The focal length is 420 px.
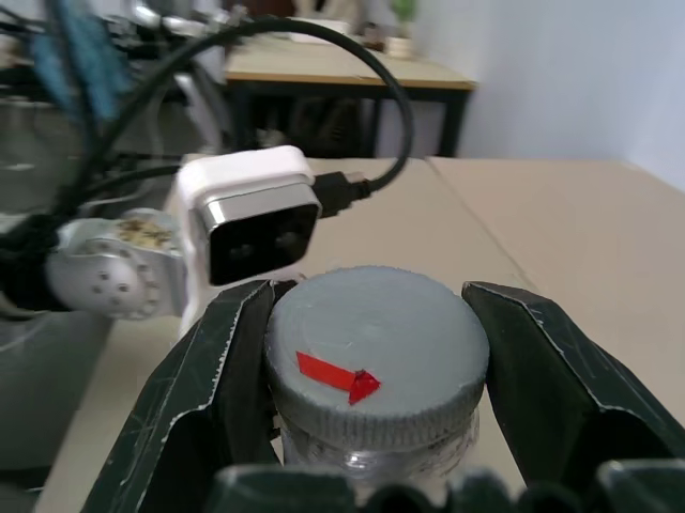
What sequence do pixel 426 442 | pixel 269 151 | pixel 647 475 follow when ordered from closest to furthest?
pixel 647 475
pixel 426 442
pixel 269 151

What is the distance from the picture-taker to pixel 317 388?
0.075 meters

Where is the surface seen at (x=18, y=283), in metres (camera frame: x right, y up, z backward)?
(-0.177, -0.017, -0.236)

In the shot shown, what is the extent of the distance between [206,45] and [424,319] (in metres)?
0.132

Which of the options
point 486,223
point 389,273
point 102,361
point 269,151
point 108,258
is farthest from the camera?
point 486,223

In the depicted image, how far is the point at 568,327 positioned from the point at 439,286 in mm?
35

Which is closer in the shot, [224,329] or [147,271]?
[224,329]

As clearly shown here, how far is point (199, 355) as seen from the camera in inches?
2.62

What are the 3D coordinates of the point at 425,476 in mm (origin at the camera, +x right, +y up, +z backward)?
(18, -43, -81)

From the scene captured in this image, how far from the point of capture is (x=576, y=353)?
6.4cm

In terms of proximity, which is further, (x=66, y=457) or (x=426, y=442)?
(x=66, y=457)

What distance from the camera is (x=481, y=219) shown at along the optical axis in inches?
21.98

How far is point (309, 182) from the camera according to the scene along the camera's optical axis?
0.510 ft

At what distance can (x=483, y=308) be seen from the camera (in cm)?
9.1

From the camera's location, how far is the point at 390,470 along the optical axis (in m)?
0.077

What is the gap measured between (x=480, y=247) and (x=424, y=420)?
458 millimetres

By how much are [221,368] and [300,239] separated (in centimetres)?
10.4

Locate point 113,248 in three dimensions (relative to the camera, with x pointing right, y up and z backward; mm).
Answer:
(-117, 2, -226)

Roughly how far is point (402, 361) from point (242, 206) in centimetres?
8.2

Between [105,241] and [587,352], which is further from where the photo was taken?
[105,241]

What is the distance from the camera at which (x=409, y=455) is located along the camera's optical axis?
76 millimetres

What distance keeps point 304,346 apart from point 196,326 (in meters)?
0.022

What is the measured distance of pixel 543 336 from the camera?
6.8 cm
